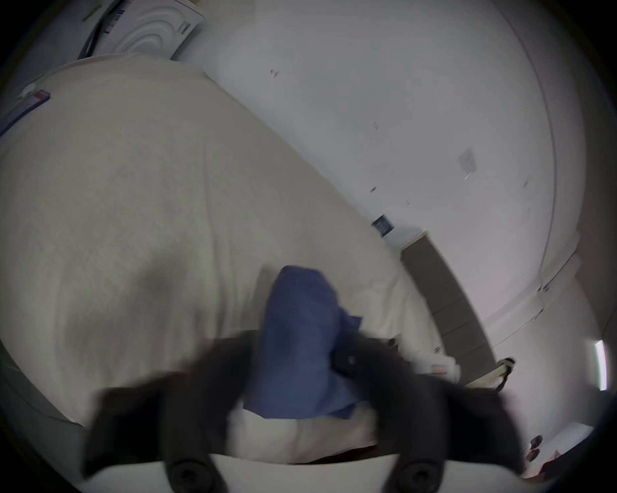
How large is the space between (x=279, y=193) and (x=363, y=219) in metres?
0.778

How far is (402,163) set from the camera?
1.094m

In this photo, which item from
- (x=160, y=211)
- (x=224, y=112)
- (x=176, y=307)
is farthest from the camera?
(x=224, y=112)

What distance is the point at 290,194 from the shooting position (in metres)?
0.449

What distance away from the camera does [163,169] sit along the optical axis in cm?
18.9

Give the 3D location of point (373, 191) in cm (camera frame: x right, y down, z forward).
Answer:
(45.4, -39.0, 123.7)

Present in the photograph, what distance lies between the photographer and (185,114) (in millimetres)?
280

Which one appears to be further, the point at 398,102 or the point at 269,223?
the point at 398,102

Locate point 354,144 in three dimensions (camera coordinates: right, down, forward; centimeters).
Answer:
(28.2, -63.2, 103.4)

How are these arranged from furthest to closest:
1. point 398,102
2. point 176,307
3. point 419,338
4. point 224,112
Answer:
point 398,102
point 419,338
point 224,112
point 176,307

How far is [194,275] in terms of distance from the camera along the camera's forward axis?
0.548 ft

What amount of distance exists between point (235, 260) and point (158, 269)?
0.310ft

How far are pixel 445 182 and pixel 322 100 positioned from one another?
1.075 metres

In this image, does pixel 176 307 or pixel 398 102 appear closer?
pixel 176 307

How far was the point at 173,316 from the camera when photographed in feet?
0.425

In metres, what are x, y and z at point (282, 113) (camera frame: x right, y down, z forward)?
(-0.147, -0.772, 0.910)

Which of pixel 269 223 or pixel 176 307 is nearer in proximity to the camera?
pixel 176 307

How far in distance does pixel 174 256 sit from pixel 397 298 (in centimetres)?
76.4

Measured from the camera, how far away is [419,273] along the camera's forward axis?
47.56 inches

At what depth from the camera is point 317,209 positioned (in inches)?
21.18

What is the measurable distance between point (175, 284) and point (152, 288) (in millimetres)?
24

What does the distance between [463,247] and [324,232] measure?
1936mm

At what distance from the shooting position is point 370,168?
44.54 inches
